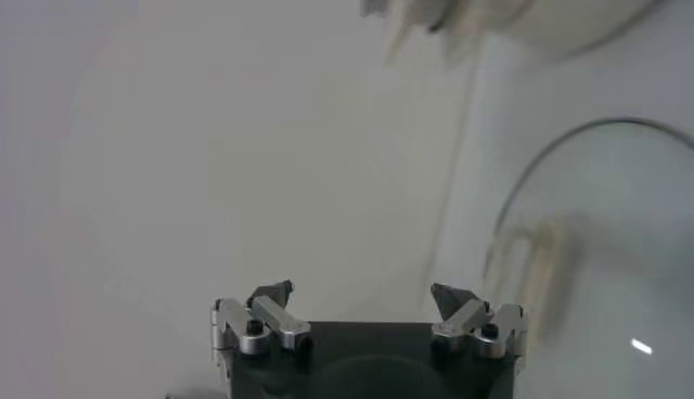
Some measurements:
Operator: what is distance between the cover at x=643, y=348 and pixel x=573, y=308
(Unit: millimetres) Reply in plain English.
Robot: In the real scene, the cover at x=643, y=348 and pixel x=573, y=308 are separated by 68 millimetres, point to point.
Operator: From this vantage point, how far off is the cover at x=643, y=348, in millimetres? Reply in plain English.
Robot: The camera sees the cover at x=643, y=348 at a depth of 240 millimetres.
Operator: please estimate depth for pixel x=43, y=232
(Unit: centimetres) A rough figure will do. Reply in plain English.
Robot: The estimated depth of pixel x=43, y=232 from the camera is 67 centimetres.
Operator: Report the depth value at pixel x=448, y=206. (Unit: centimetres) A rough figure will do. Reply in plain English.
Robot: Pixel x=448, y=206 lies at roughly 66 centimetres from the camera.
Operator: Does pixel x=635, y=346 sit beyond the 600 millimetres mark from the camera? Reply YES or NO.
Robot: NO
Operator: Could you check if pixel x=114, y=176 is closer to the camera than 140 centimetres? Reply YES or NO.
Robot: YES
